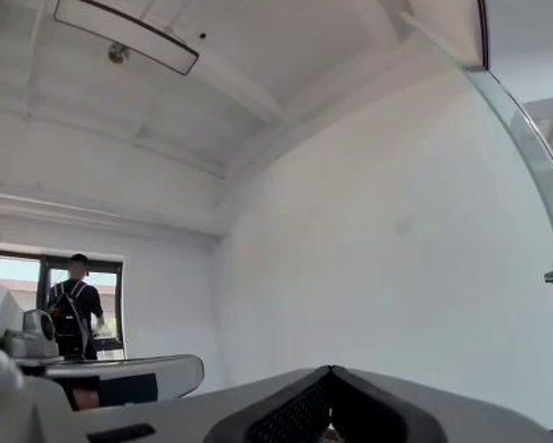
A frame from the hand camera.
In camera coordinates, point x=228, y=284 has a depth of 219.9 cm.
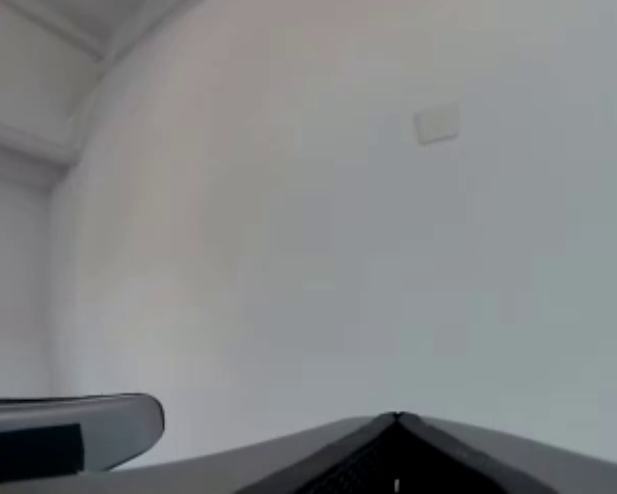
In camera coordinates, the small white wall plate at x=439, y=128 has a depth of 65.1 cm.
